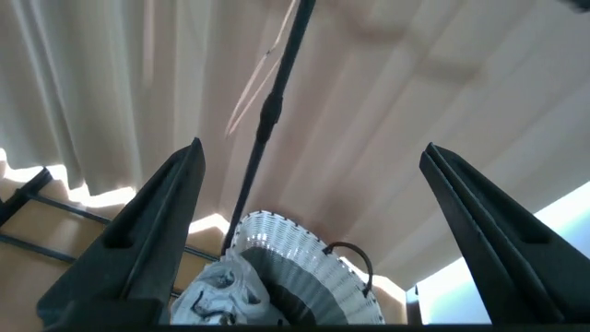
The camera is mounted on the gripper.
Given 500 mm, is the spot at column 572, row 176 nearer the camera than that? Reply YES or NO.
NO
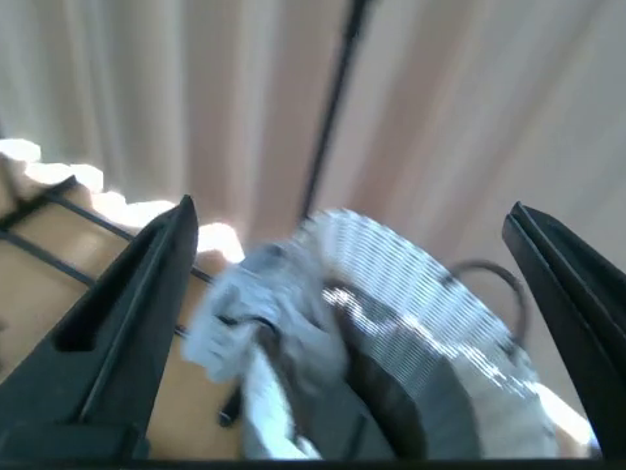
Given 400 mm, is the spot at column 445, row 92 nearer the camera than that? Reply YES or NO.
NO
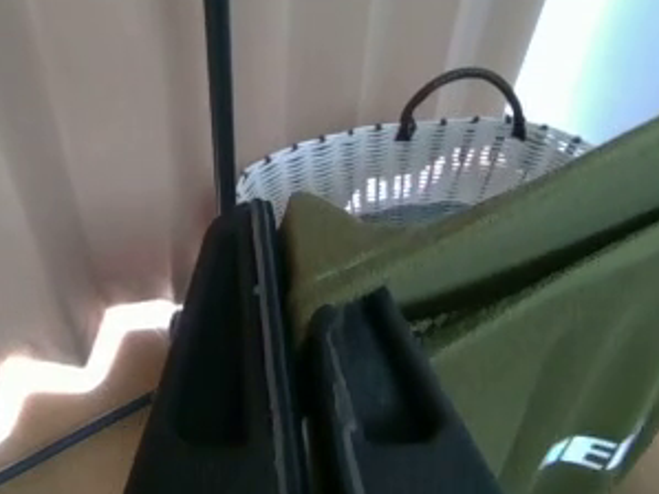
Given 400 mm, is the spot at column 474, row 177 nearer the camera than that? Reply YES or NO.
NO
